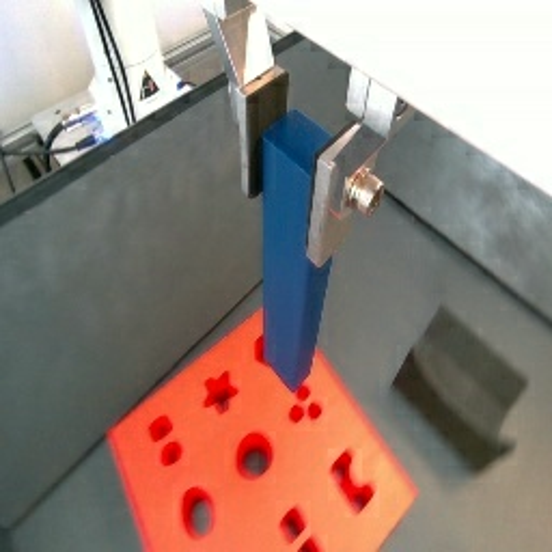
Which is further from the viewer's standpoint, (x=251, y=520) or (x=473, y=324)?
(x=473, y=324)

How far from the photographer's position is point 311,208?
125 mm

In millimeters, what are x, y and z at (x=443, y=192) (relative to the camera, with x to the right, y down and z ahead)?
(283, -105, 547)

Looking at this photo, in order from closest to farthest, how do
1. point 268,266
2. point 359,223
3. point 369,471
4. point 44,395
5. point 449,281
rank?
point 268,266 → point 369,471 → point 44,395 → point 449,281 → point 359,223

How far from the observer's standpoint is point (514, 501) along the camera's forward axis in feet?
1.246

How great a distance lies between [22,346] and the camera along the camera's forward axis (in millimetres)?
358

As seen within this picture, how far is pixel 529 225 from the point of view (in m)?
0.494

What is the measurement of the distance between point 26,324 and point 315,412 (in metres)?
0.325

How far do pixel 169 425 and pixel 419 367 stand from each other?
0.289 metres

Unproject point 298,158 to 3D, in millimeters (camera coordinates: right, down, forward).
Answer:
(12, -36, 135)

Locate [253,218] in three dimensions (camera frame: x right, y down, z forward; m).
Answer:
(-0.024, -0.066, 0.499)

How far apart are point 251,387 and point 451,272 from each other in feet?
1.162

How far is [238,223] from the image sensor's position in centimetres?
48.6

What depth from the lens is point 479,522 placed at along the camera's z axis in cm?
37.0

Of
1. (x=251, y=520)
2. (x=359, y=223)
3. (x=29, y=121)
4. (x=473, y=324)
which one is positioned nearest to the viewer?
(x=251, y=520)

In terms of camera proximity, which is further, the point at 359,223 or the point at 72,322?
the point at 359,223

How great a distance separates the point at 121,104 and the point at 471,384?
591 millimetres

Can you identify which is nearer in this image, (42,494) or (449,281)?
(42,494)

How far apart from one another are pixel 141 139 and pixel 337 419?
0.342 m

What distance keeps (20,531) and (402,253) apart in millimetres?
569

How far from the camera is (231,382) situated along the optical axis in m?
0.389

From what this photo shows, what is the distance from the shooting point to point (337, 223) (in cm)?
12.7

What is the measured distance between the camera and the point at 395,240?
56.0 centimetres
